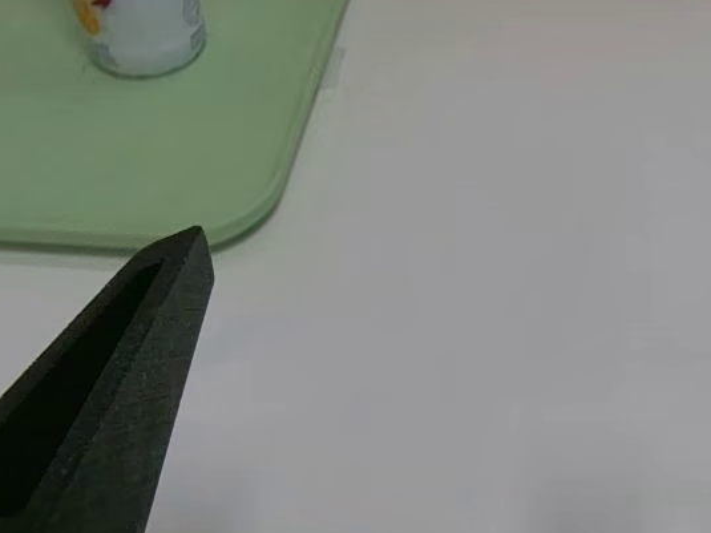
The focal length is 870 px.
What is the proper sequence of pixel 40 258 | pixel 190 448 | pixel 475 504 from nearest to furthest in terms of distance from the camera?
pixel 475 504 < pixel 190 448 < pixel 40 258

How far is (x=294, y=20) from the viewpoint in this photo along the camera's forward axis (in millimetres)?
414

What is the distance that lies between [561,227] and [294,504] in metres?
0.14

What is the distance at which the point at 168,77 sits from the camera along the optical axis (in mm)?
387

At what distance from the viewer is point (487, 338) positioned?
0.27 meters

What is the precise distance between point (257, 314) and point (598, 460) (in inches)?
4.72

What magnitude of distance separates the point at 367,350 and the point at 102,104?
0.17m

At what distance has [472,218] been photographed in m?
0.31

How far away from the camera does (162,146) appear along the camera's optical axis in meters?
0.35

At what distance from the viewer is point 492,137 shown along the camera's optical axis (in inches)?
13.52

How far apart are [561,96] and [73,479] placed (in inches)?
12.41

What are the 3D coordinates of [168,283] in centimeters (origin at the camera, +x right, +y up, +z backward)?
(-2.2, -0.2, -10.7)

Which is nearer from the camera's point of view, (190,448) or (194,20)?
(190,448)

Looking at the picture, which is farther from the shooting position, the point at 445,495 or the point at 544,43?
the point at 544,43

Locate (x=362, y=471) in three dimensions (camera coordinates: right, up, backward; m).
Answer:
(0.002, -0.058, -0.244)

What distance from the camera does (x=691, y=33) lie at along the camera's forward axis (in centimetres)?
38.6

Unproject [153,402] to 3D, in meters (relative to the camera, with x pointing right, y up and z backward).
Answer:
(-0.023, -0.016, -0.101)

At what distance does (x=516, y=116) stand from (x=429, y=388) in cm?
14.1

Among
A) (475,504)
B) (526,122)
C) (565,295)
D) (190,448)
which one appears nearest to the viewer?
(475,504)

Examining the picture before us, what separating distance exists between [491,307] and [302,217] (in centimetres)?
8.1

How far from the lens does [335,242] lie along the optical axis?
1.015ft

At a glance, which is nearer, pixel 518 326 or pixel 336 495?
pixel 336 495

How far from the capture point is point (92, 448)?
84mm
